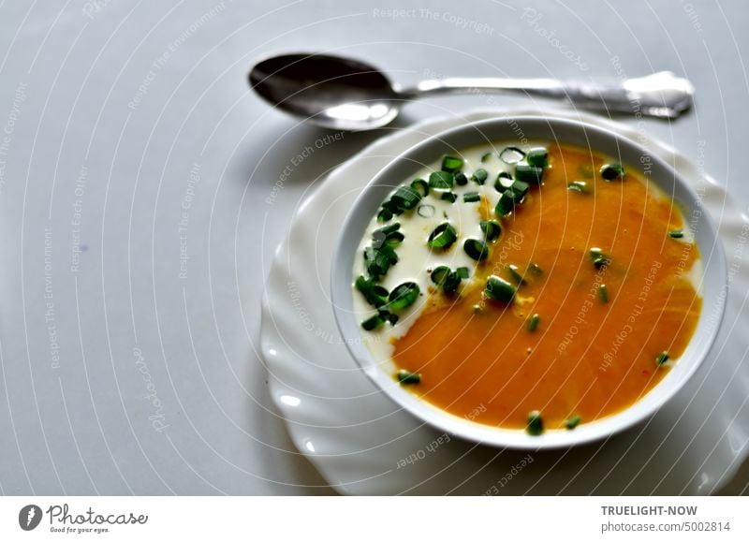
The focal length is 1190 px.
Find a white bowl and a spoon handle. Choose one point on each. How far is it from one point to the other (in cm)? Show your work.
White bowl: pixel (530, 133), depth ≈ 48.1 cm
Spoon handle: pixel (580, 94), depth ≈ 52.6 cm
Gap across the image ≈ 3.6 cm
Depth gap = 52.6 − 48.1 = 4.5 cm
Distance = √(gap across the image² + depth gap²) = √(3.6² + 4.5²) = 5.8 cm
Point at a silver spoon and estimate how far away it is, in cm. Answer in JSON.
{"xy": [384, 102], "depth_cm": 52.7}
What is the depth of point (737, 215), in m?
0.483
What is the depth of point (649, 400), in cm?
44.6
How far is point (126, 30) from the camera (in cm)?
54.5
